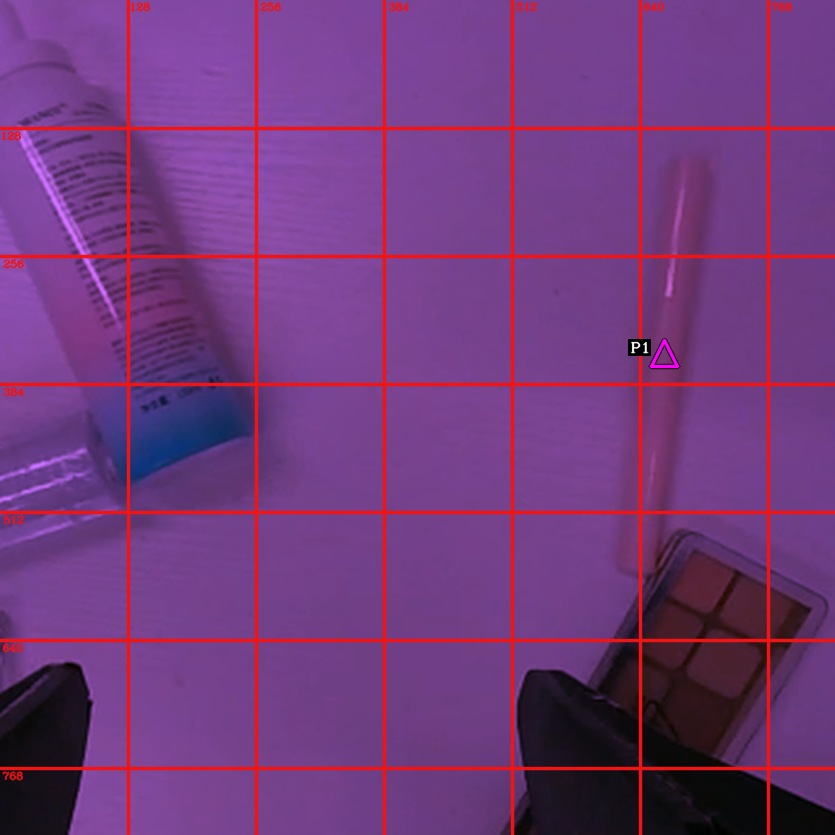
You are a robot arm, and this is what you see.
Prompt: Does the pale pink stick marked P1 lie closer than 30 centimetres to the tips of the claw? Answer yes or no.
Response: yes

